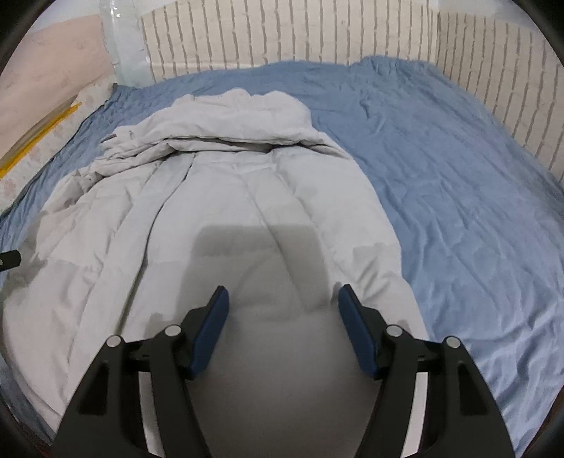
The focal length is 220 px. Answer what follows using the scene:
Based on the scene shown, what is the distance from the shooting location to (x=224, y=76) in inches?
33.26

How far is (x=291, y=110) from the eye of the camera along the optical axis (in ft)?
1.084

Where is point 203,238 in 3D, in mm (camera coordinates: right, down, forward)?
(-68, 5, 175)

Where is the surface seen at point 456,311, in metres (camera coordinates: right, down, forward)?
(0.187, 0.085, 0.171)

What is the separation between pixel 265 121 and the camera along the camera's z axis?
0.964 ft

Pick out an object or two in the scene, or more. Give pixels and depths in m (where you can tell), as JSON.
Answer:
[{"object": "sheet", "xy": [459, 211], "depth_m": 0.261}, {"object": "white brick-pattern wall", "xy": [282, 36]}]

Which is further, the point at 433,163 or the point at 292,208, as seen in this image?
the point at 433,163

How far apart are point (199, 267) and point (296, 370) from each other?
0.102 m

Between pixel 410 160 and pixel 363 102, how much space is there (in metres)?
0.322

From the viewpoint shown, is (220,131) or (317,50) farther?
(317,50)

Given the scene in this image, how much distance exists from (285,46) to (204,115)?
3.704 feet

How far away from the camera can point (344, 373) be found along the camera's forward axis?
100 millimetres

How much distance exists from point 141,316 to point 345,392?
5.69 inches

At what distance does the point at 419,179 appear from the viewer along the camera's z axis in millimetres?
312

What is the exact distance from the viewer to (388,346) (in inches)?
2.68

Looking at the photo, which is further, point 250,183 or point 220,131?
point 220,131

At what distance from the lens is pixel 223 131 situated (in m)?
0.280

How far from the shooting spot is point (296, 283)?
5.73 inches
